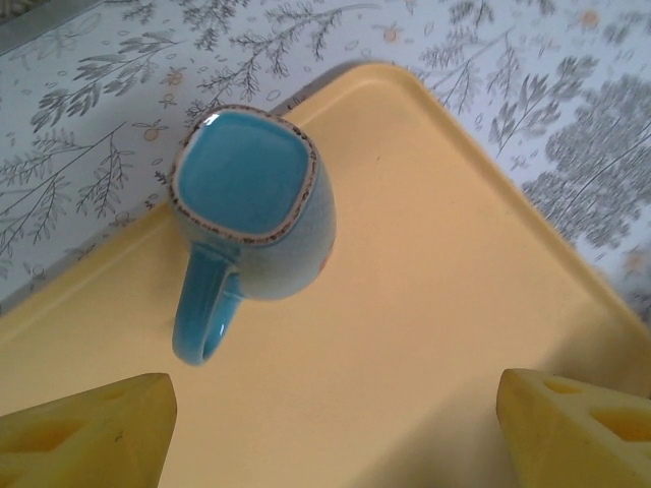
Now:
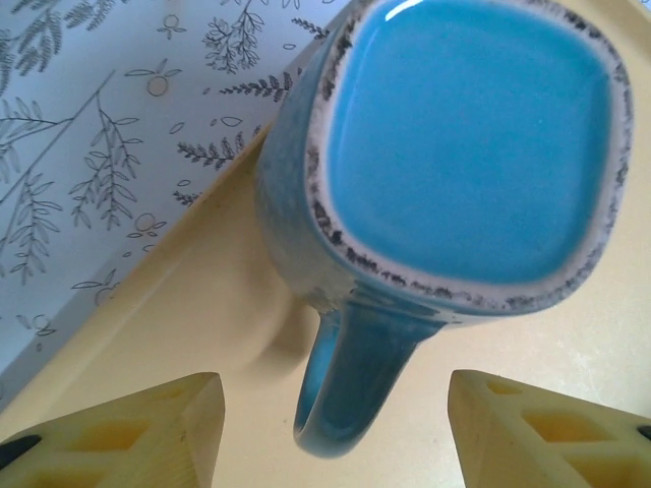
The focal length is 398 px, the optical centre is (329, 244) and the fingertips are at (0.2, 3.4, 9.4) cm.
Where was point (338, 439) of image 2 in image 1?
[194, 339]
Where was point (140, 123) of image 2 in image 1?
[135, 155]
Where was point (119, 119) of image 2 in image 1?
[122, 151]
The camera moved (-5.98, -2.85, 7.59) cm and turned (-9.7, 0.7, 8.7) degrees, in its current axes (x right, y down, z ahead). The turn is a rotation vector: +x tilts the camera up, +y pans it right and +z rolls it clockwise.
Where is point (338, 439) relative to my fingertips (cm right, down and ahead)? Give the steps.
Match in image 1: (194, 339)
Lens distortion: small
Without the rotation = (194, 339) rotated by (9.7, -0.7, -8.7) degrees = (203, 289)
Shift in y = 289 - 439 = -150 px
Pixels from centre = 289 - 244 = 45 px
Depth = (focal length · move down - pixels from centre · move ahead) / shift = (398 · (-2.85) - 45 · 7.59) / (-150) = (-1134.3 - 341.55) / (-150) = -1475.85 / (-150) = 9.8 cm
Right of the camera = (x - centre x) · depth / focal length = (338 - 329) · 9.8 / 398 = 0.2 cm
Down from the camera = (y - centre y) · depth / focal length = (439 - 244) · 9.8 / 398 = 4.8 cm
From the fingertips = (right, down, depth) - fingertips = (0.2, 4.8, 9.8) - (0.2, 3.4, 9.4) = (0.0, 1.4, 0.4) cm
If I closed now, would that point be between the fingertips? maybe
